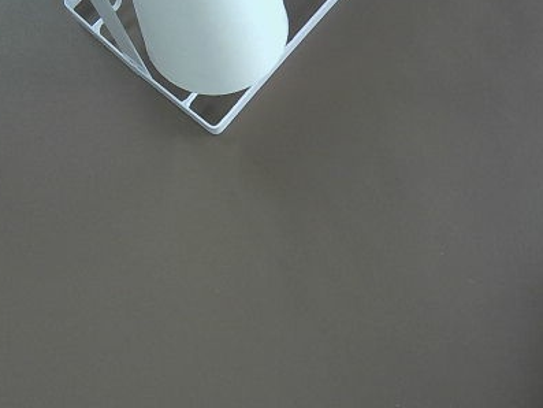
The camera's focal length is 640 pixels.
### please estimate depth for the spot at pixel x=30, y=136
The spot at pixel x=30, y=136 sits about 414 mm away.

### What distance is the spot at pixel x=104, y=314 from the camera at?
About 394 mm from the camera.

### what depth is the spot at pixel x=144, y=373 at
Its depth is about 388 mm.

